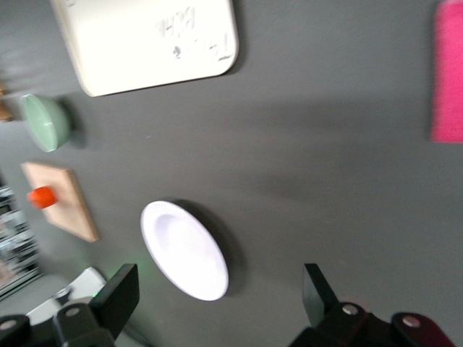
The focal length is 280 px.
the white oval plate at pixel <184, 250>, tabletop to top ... 36 millimetres
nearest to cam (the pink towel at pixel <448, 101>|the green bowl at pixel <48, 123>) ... the pink towel
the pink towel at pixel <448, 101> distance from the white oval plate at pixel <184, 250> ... 493 millimetres
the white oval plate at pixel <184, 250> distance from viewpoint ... 574 millimetres
